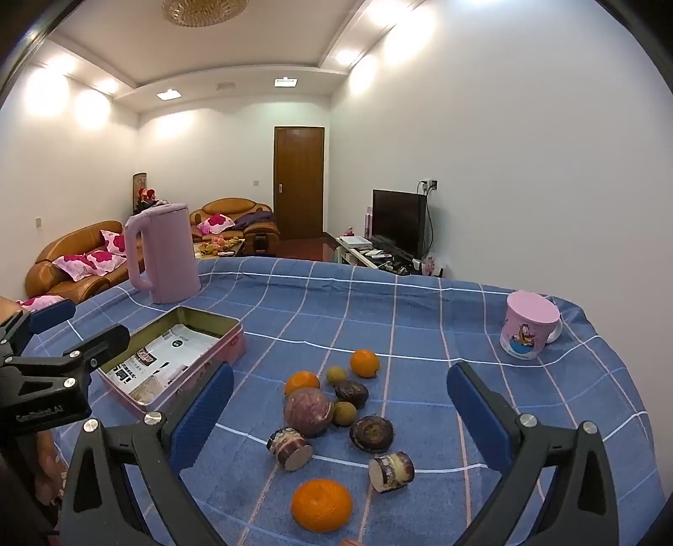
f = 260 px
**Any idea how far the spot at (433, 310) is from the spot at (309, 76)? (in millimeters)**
4153

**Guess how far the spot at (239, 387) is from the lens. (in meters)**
0.293

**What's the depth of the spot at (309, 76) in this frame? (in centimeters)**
293.2

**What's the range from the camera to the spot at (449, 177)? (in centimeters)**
144.0

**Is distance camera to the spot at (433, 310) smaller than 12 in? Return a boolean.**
false

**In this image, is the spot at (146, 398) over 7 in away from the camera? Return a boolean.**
true

